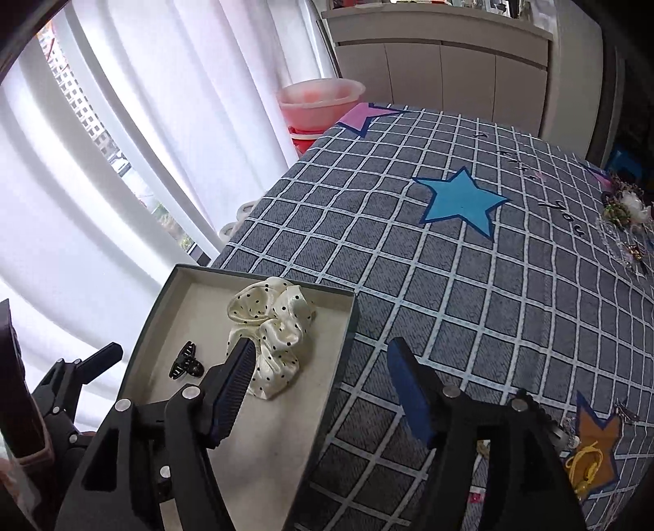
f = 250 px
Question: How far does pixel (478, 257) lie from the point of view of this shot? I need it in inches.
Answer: roughly 8.4 inches

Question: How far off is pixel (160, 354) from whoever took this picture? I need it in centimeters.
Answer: roughly 23.8 centimeters

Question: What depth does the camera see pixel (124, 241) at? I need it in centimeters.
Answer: roughly 45.1 centimeters

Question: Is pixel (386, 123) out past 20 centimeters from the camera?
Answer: yes

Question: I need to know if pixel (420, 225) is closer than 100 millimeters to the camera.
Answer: no

